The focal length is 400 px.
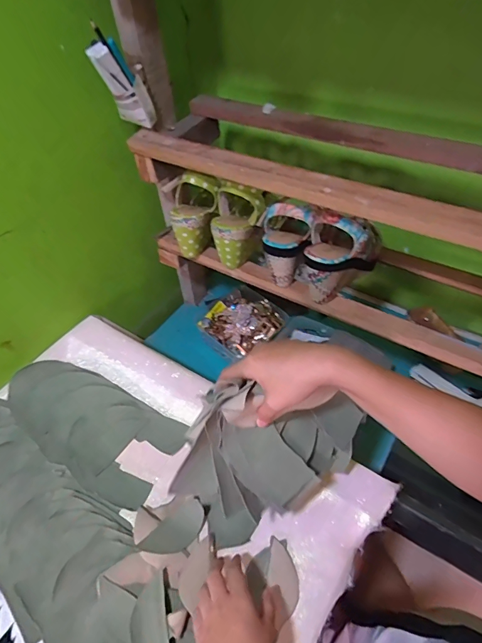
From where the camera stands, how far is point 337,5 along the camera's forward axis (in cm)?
66.3

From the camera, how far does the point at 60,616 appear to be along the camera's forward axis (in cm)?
46.5

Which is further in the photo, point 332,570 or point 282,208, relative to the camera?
point 282,208

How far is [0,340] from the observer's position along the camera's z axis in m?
0.66

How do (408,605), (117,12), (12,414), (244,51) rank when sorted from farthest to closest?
(408,605) > (244,51) > (12,414) > (117,12)

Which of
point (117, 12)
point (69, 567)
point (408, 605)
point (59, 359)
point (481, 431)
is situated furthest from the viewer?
point (408, 605)

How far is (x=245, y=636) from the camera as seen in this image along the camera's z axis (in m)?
0.38

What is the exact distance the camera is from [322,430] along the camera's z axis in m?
0.47

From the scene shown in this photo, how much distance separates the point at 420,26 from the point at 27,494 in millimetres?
1075

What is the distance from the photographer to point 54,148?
0.63m

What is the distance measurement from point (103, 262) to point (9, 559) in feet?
1.69

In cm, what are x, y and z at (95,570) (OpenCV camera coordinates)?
(-18.2, 31.1, 49.6)

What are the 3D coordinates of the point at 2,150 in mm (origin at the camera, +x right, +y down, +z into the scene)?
(-344, -247, 573)

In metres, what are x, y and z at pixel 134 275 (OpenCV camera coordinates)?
(-0.237, -0.101, 0.883)

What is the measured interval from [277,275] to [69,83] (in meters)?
0.43

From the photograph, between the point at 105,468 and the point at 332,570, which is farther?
the point at 105,468

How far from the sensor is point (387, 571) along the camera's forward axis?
105.8 cm

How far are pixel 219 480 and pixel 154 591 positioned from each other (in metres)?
0.18

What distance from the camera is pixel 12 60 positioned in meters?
0.54

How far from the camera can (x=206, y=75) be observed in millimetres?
818

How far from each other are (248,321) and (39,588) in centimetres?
55.9

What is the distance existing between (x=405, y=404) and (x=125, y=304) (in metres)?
0.69

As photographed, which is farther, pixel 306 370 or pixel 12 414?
pixel 12 414
